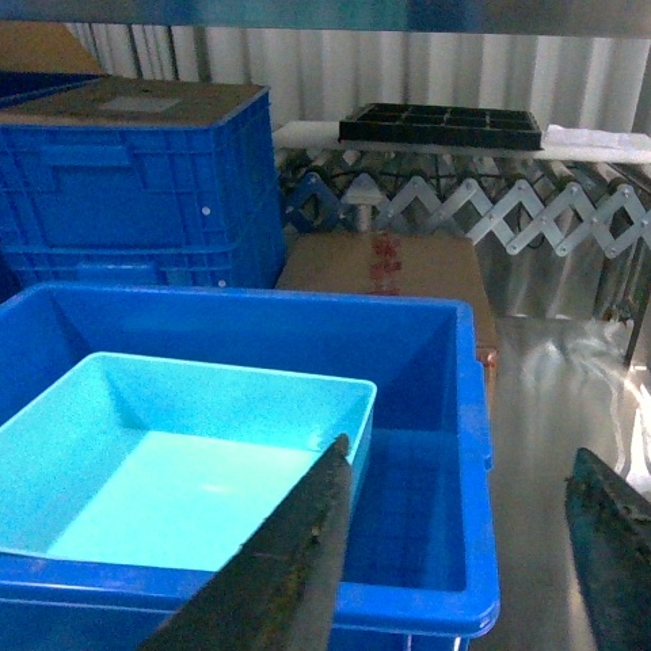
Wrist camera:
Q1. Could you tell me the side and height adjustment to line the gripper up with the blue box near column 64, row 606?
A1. left by 21cm, down by 22cm

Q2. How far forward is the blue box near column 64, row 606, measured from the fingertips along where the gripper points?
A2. 11cm

